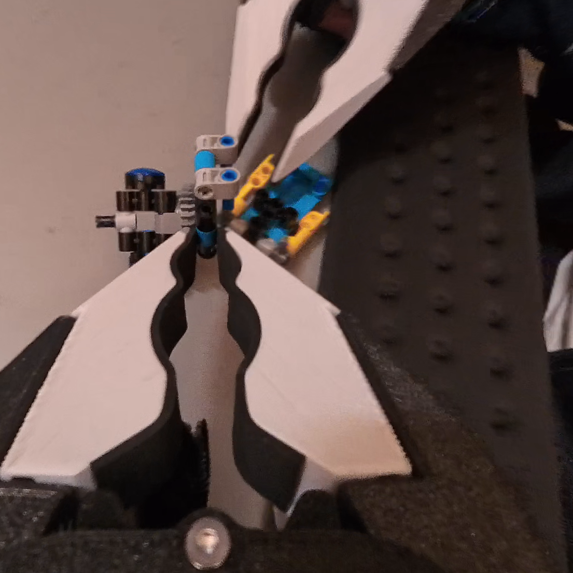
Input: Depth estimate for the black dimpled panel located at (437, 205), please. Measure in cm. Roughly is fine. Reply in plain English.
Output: The black dimpled panel located at (437, 205) lies at roughly 22 cm from the camera.
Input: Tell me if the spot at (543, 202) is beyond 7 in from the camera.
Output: Yes
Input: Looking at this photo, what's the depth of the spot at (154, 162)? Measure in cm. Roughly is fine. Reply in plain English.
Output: The camera is separated from the spot at (154, 162) by 21 cm.
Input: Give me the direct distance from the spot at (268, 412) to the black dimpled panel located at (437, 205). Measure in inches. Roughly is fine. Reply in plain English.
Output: The vector from the spot at (268, 412) to the black dimpled panel located at (437, 205) has a length of 7 in.
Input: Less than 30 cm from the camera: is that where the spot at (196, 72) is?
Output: Yes
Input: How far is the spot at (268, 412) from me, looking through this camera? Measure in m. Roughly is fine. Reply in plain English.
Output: From the lens, the spot at (268, 412) is about 0.07 m away.
